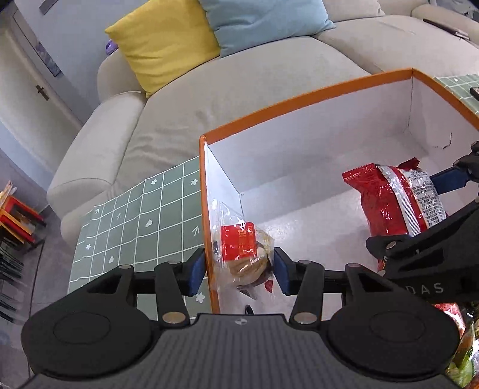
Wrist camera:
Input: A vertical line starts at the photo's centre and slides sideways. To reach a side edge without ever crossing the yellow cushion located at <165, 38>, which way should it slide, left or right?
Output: right
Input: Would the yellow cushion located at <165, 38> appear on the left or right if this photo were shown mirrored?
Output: right
